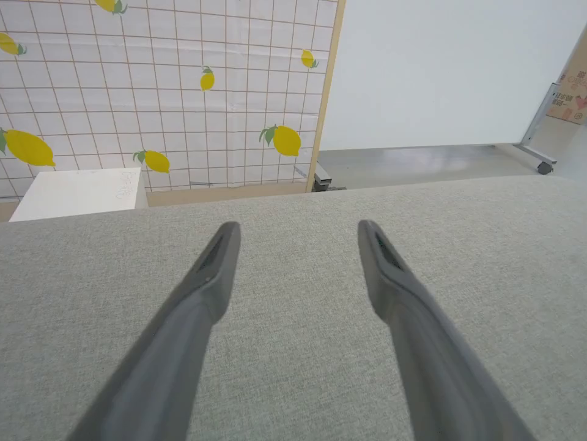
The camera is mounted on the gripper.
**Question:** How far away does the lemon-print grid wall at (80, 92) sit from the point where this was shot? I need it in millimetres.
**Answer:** The depth is 581mm.

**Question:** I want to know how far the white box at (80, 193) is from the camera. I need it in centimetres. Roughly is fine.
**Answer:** Somewhere near 62cm.

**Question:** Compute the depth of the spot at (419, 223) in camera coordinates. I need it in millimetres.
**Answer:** 308mm, roughly.

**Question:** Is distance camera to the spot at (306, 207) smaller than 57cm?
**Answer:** yes

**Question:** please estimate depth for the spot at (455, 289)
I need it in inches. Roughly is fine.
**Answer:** Depth: 9in.

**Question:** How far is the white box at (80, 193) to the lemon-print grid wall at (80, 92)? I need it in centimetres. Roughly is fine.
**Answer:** Close to 21cm.

